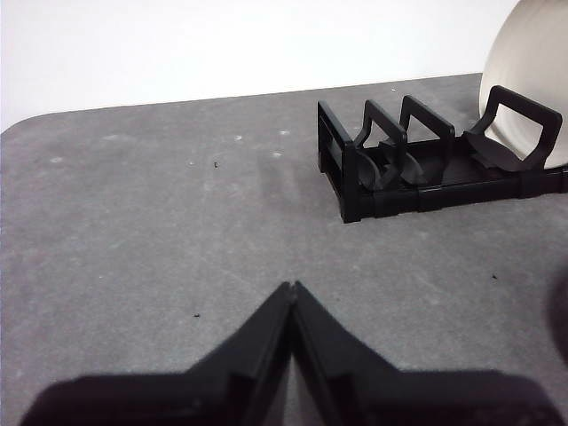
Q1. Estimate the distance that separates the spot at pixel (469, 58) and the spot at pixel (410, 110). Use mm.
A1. about 435 millimeters

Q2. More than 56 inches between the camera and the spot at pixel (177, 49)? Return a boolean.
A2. false

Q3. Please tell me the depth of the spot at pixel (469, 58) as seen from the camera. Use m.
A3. about 0.764 meters

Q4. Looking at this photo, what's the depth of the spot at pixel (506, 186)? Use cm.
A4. about 38.6 centimeters

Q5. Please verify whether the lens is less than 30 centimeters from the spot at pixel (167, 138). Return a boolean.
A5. false

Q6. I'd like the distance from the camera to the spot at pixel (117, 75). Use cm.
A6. about 70.4 centimeters

